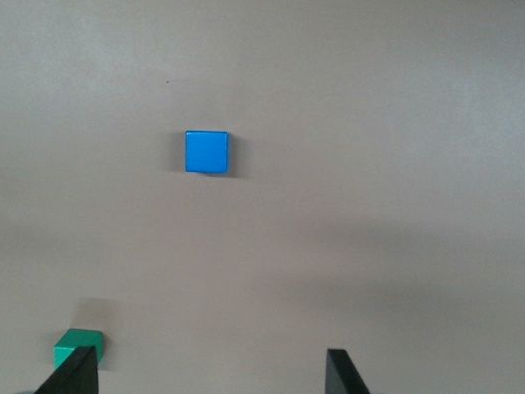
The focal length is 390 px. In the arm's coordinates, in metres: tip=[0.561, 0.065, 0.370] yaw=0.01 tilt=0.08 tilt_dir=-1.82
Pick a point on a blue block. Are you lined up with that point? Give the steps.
Blue block: at (206, 147)
Going straight down, the gripper lands at: (236, 206)
Gap right in the picture ≈ -0.034 m
Gap up in the picture ≈ 0.081 m
Picture right, in the arm's axes = (cos(yaw), sin(yaw)) = (cos(0.01), sin(0.01)) = (1.000, 0.010)
Picture up, in the arm's axes = (-sin(yaw), cos(yaw)) = (-0.010, 1.000)
Move = gap right × picture right + gap up × picture up = -0.034 × (1.000, 0.010) + 0.081 × (-0.010, 1.000) = (-0.035, 0.081) m
New position = tip + move = (0.561, 0.065) + (-0.035, 0.081) = (0.526, 0.146) m
Distance to move = √((-0.035)² + 0.081²) = 0.088 m
Lined up (within 0.02 m)? 0.088 ≥ 0.02, so no
